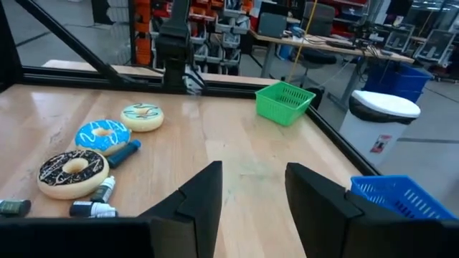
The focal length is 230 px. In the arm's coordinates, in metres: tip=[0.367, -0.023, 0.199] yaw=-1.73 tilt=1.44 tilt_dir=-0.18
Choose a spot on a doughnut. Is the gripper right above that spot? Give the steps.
Doughnut: pixel (74, 172)
Spot straight below the gripper: below the image
Error right in the image ≈ -0.202 m
Error up in the image ≈ 0.160 m
Image right, in the arm's axes = (cos(yaw), sin(yaw)) = (cos(-1.73), sin(-1.73)) = (-0.159, -0.987)
Image up, in the arm's axes = (-sin(yaw), cos(yaw)) = (0.987, -0.159)
Move = error right × image right + error up × image up = -0.202 × (-0.159, -0.987) + 0.160 × (0.987, -0.159) = (0.190, 0.174) m
New position = tip + move = (0.367, -0.023) + (0.190, 0.174) = (0.557, 0.151) m
Distance to move = √(0.190² + 0.174²) = 0.258 m
Lined up (within 0.02 m)? 0.258 ≥ 0.02, so no
